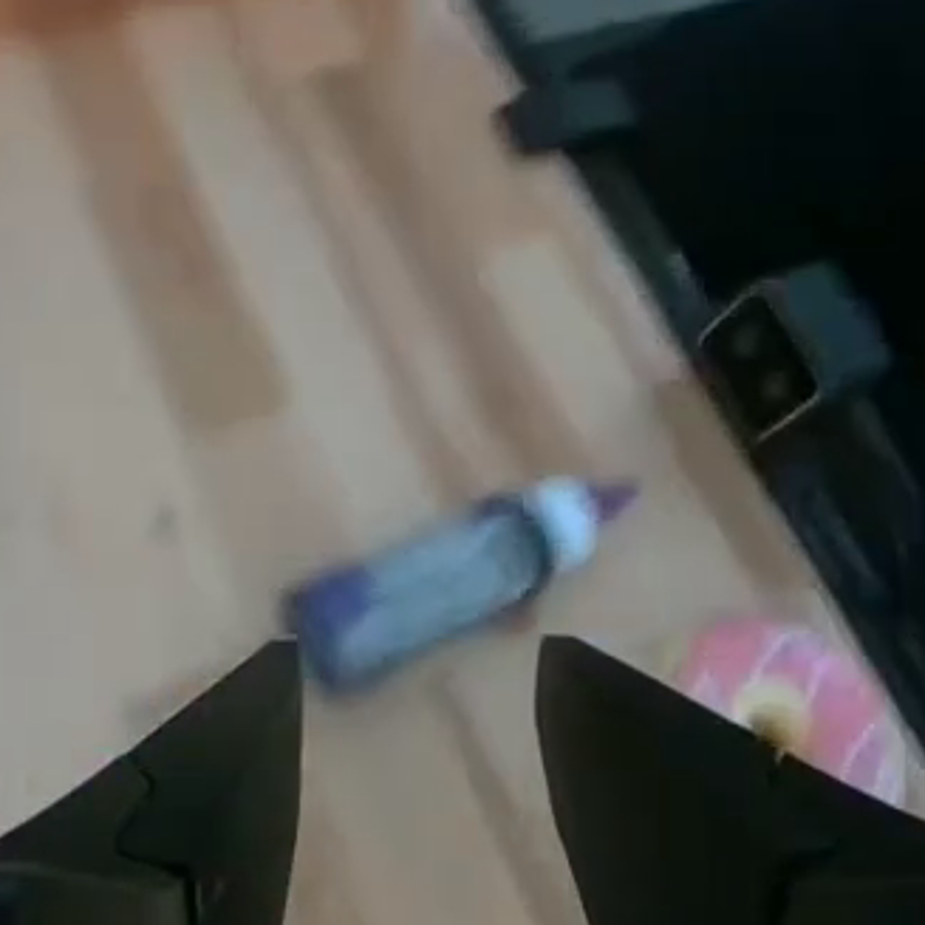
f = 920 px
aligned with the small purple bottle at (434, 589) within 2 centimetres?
No.
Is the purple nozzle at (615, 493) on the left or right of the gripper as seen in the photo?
Right.
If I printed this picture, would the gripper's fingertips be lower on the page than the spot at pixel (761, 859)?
No.
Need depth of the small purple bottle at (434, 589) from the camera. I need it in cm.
Roughly 26.0 centimetres.
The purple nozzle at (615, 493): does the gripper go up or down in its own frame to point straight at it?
Down.
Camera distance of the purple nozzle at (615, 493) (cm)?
Roughly 29.7 centimetres.
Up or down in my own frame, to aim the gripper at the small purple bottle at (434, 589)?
Down.
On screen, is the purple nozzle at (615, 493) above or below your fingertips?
Above.
